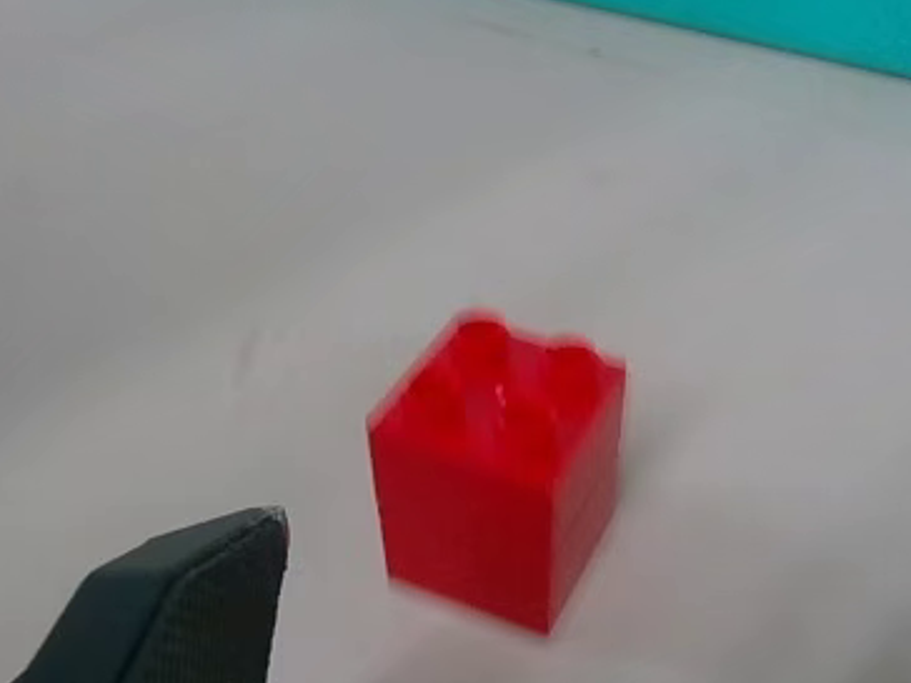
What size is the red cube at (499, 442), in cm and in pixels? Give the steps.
Physical span ≈ 4.2 cm
Edges: (442, 596), (538, 338)
Apparent span = √((538 - 442)² + (596 - 338)²) = 275 px
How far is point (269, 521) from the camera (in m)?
0.094
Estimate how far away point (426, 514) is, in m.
0.142
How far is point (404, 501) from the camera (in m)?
0.142
